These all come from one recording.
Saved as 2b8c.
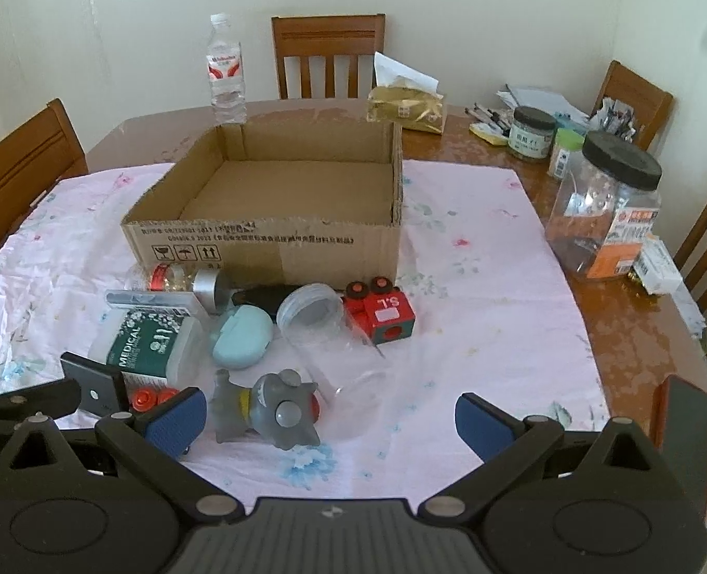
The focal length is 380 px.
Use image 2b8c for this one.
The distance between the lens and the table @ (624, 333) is 31.9 cm.
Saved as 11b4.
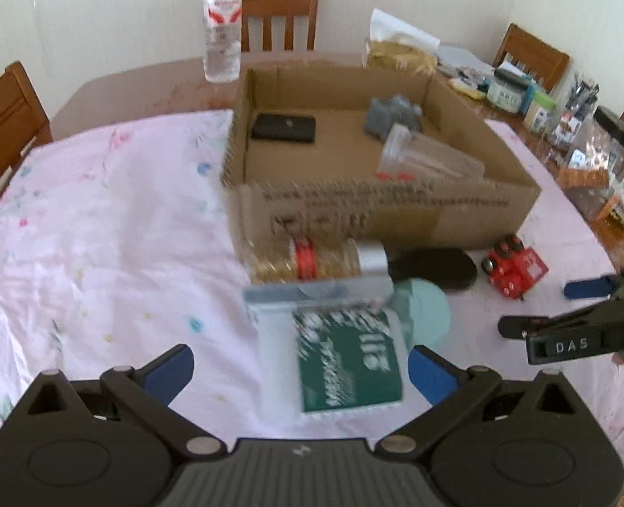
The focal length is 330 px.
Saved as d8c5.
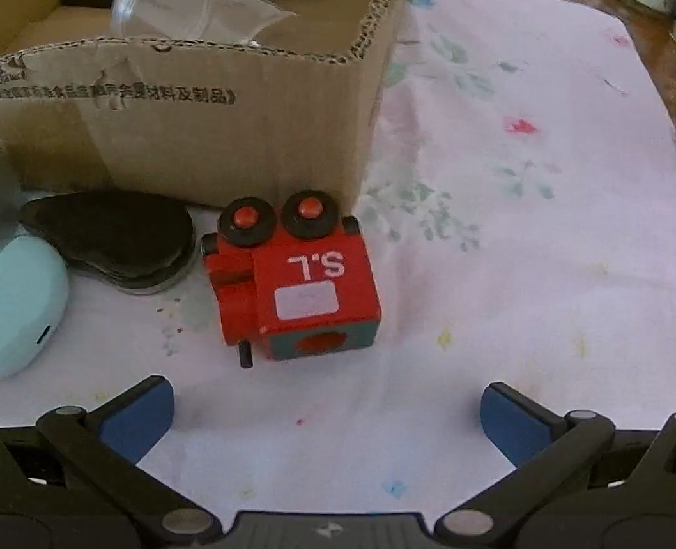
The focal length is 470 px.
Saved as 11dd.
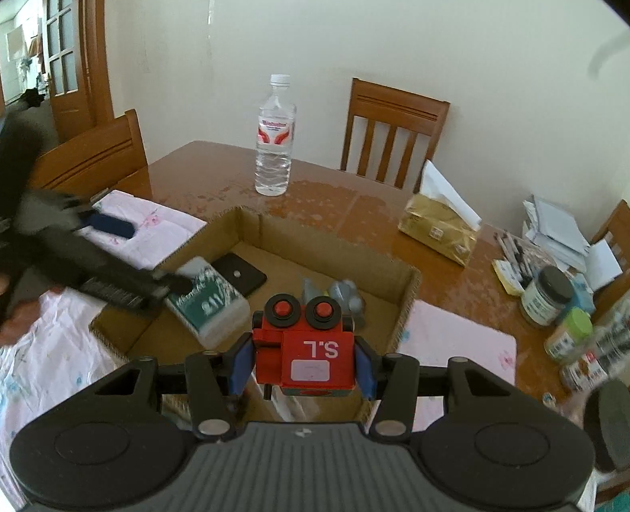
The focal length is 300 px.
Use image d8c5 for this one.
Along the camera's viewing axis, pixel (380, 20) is 13.3 cm out.
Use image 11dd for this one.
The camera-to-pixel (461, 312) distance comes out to 38.0 cm.
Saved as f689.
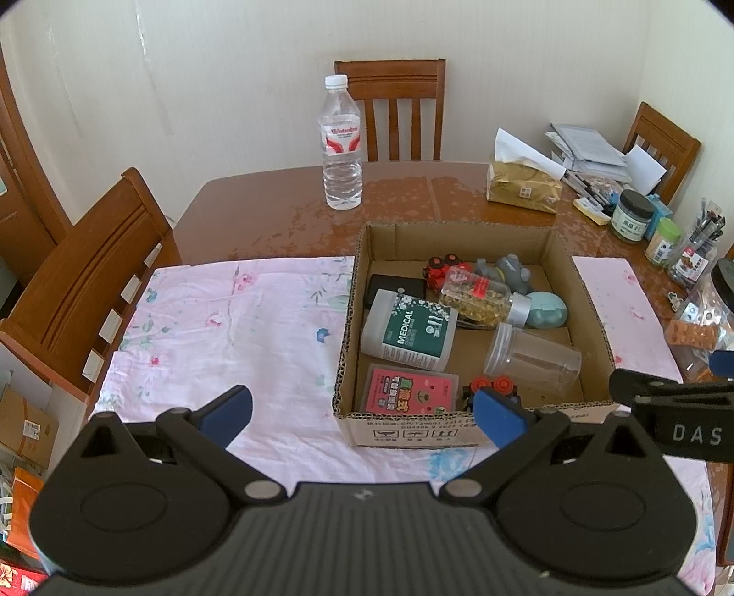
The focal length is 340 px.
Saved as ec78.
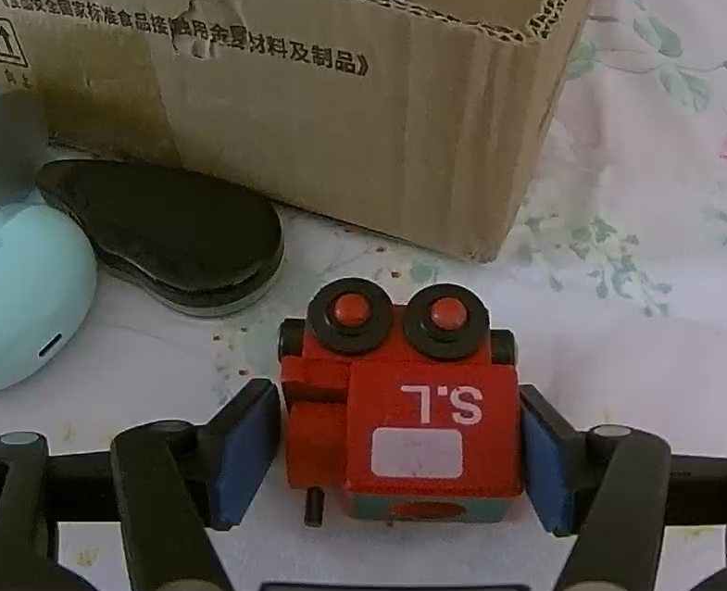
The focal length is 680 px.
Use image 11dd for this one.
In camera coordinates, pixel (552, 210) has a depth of 92.7 cm.
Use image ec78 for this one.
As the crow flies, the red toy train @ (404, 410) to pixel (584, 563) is 6.5 cm.
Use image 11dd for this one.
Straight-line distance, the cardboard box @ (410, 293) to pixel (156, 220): 40.4 cm.
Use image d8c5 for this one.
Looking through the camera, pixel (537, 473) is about 6.7 cm away.
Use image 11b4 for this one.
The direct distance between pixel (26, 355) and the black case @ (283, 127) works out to 32.9 cm.
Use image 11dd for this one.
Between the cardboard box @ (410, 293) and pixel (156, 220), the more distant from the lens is pixel (156, 220).
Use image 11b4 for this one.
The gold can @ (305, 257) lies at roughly 20.3 cm from the camera.
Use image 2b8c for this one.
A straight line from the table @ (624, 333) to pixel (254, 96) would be 141.2 cm long.
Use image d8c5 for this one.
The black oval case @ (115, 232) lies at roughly 16.6 cm from the camera.
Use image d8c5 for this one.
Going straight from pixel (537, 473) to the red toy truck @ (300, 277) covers 9.1 cm.
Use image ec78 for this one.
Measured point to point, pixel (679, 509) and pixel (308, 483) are 7.5 cm apart.
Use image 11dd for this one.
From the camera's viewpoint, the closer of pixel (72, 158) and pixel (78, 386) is pixel (78, 386).
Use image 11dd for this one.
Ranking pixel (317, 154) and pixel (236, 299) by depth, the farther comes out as pixel (317, 154).
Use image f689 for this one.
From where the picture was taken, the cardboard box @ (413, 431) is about 25.8 cm away.
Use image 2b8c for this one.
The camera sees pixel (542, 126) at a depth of 51.3 cm.
